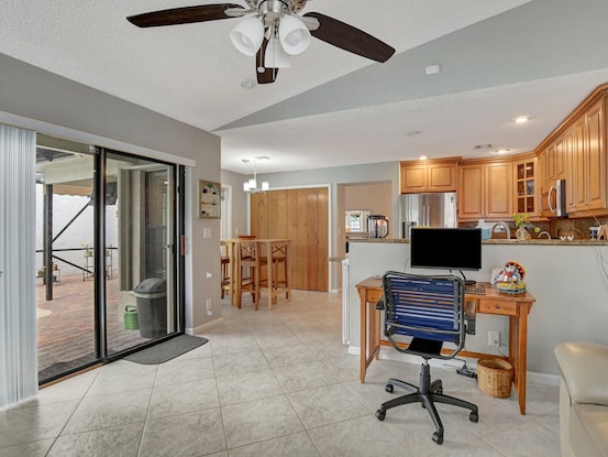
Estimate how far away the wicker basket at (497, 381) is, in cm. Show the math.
Edge pixels: (494, 358), (494, 398)
Actual size ≈ 28.8 cm
Size in pixels = 398 - 358 = 40 px
Focal length ≈ 320 px
Depth = focal length · actual size / size in pixels = 320 · 28.8 / 40 = 230.4 cm
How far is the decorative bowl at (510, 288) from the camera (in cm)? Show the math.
Edge pixels: (496, 287), (526, 287)
Actual size ≈ 20.9 cm
Size in pixels = 526 - 496 = 30 px
Depth = focal length · actual size / size in pixels = 320 · 20.9 / 30 = 222.9 cm
